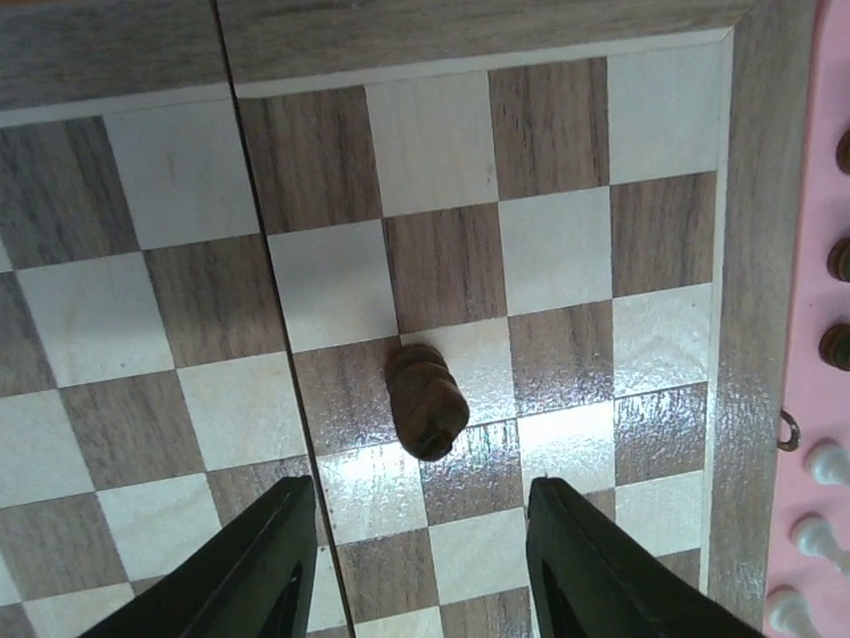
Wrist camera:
Gripper needs to go left or right to reach the pink tray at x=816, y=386?
right
Along the tool's pointing axis, how far past the tip is the pink tray?
approx. 0.087 m
